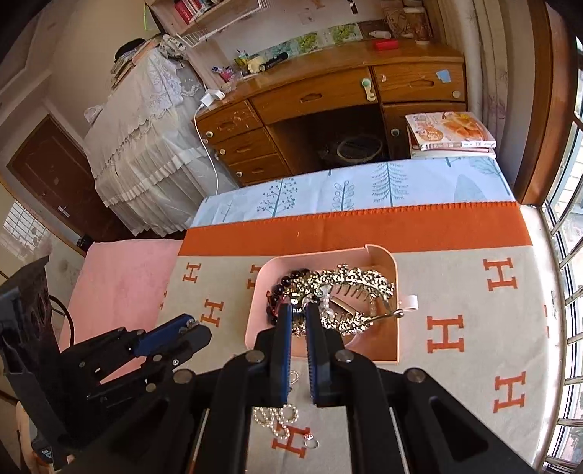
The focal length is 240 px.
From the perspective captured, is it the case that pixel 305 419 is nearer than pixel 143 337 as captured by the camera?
No

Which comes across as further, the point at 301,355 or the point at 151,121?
the point at 151,121

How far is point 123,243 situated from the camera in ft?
3.402

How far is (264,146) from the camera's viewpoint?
1.056m

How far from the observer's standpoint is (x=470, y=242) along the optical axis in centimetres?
24.6

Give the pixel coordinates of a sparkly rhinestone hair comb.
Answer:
(354, 291)

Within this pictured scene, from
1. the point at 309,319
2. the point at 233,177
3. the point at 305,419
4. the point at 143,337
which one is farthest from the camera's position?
the point at 233,177

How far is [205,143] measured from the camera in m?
1.135

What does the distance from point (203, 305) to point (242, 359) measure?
34.5 centimetres

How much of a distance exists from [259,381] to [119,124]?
1743 millimetres

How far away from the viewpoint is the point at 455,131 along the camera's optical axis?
1.594 ft

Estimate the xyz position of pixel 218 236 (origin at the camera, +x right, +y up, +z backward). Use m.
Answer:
(-0.152, 0.001, -0.467)

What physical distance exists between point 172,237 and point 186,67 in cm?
130.7

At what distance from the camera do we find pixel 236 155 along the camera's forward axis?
45.07 inches

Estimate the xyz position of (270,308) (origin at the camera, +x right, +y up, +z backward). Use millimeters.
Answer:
(-29, -97, -307)

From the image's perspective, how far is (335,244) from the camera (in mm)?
339

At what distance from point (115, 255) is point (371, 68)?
1464 mm

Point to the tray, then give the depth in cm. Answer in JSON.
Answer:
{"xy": [389, 261], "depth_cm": 25.2}

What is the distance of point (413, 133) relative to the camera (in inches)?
21.90
